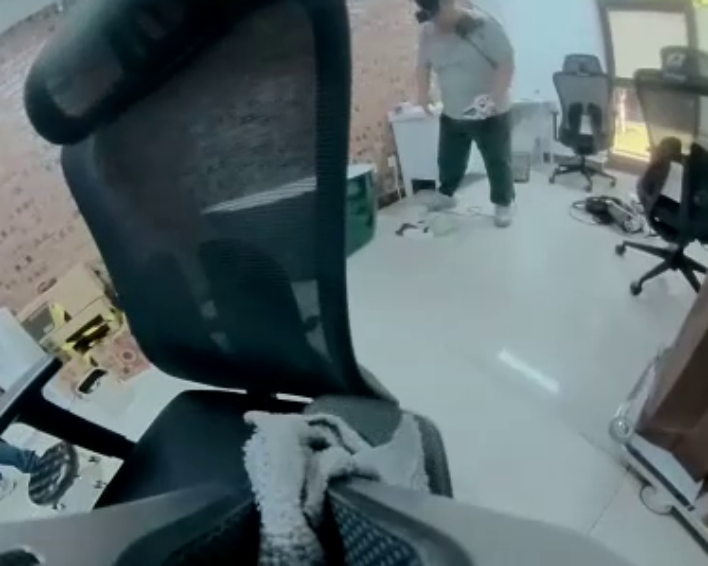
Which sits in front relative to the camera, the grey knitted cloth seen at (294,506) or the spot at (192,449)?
The grey knitted cloth seen at (294,506)
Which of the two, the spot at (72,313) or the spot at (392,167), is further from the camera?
The spot at (392,167)
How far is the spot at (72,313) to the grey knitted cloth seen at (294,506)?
2055 mm
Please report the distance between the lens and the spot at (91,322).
1328 mm
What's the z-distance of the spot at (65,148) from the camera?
272 mm
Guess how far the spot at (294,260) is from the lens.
305 mm
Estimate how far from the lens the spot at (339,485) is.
84 mm
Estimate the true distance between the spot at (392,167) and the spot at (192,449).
2862 mm
